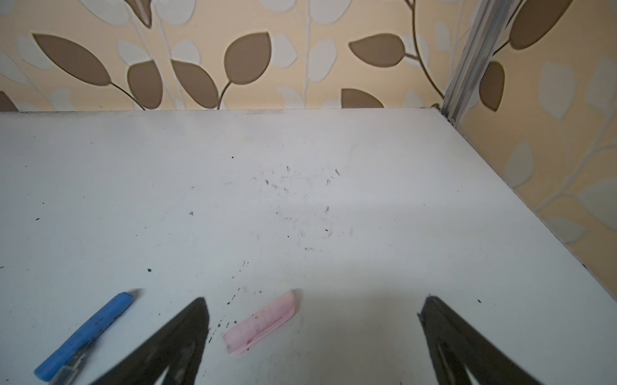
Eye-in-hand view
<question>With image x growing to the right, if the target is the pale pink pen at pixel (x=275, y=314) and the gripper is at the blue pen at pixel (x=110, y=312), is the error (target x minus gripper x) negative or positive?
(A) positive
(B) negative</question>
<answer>(A) positive</answer>
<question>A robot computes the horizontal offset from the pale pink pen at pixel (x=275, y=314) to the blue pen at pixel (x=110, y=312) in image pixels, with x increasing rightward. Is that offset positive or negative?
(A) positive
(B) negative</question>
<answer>(B) negative</answer>
